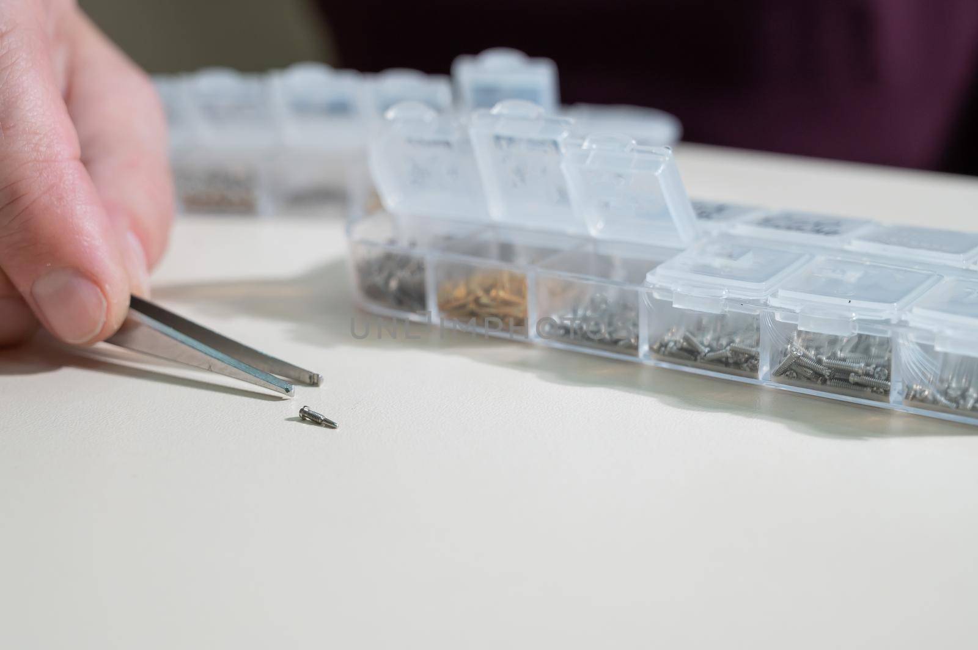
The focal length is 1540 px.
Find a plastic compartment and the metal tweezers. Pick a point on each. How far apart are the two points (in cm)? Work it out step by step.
Plastic compartment: at (840, 325), depth ≈ 24.8 cm
Metal tweezers: at (203, 349), depth ≈ 26.7 cm
Difference across the image ≈ 10.6 cm
Depth difference = 26.7 − 24.8 = 1.9 cm
Distance = √(difference across the image² + depth difference²) = √(10.6² + 1.9²) = 10.8 cm
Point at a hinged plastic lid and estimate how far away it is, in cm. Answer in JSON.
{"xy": [852, 291], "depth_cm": 25.2}
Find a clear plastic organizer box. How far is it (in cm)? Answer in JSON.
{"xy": [338, 122], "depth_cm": 38.3}
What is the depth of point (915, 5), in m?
0.509
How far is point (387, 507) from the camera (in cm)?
22.5
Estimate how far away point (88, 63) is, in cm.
32.2
